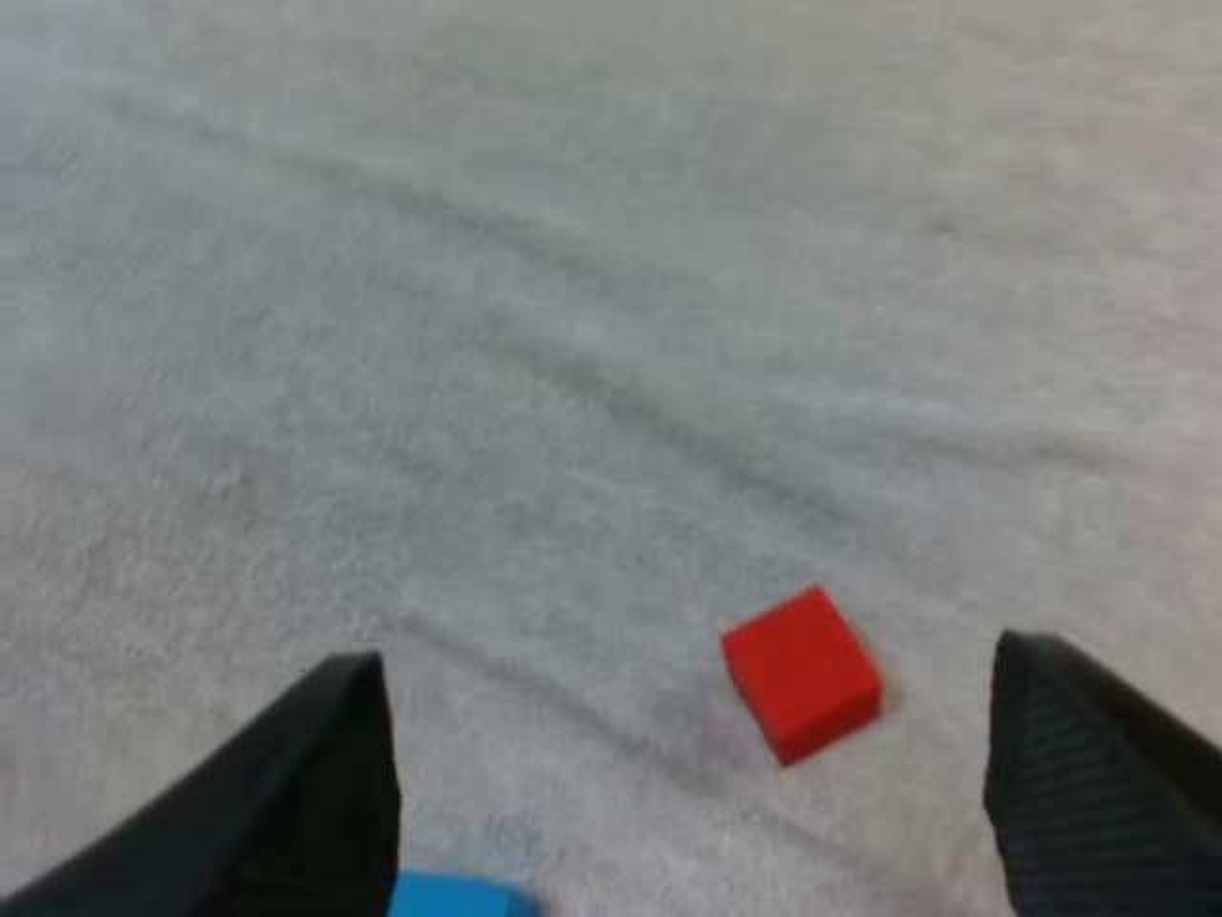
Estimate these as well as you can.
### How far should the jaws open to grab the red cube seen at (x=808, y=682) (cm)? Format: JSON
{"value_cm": 4.0}

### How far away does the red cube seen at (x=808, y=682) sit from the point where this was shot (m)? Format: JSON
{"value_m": 0.364}

